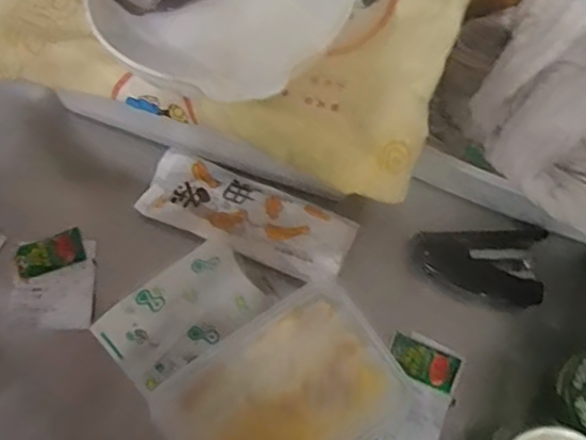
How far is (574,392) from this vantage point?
539 mm

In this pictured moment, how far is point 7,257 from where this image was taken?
584 mm

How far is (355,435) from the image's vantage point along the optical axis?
434mm

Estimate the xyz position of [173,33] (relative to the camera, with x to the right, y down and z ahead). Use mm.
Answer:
(-103, -161, 517)

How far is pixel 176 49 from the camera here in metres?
0.52

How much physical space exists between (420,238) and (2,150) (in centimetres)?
45.7

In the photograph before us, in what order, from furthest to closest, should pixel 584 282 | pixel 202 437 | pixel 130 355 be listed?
pixel 584 282
pixel 130 355
pixel 202 437

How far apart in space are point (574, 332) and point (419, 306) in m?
0.17

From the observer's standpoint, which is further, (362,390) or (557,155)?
(557,155)

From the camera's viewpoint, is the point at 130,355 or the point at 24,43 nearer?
the point at 24,43

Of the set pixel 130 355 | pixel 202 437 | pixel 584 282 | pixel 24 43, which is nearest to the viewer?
pixel 202 437

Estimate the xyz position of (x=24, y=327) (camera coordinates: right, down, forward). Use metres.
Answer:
(-0.257, 0.103, 0.563)

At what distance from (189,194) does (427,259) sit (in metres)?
0.24

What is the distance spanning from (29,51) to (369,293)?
0.40 metres

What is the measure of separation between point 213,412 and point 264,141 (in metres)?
0.22

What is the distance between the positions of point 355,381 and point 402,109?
0.714 feet

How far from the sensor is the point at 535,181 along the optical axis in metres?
0.53

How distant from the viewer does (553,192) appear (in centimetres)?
53.8

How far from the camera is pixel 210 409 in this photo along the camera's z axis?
0.44 metres

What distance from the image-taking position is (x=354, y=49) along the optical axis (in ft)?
1.78

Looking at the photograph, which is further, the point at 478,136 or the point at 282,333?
the point at 478,136

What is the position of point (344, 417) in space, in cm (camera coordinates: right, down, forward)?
(3.6, 14.1, 43.7)

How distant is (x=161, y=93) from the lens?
1.631ft
